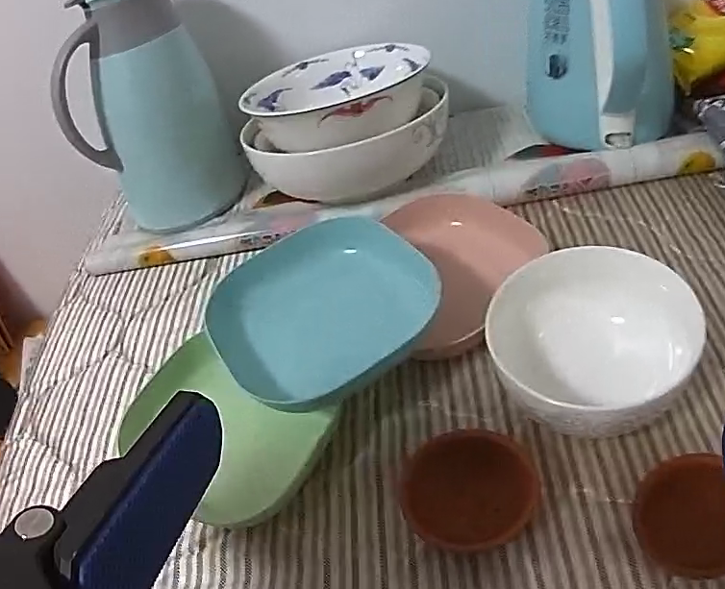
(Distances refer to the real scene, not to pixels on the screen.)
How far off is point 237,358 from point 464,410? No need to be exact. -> 6 inches.
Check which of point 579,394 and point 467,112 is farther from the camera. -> Point 467,112.
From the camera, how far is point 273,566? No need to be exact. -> 12 inches.
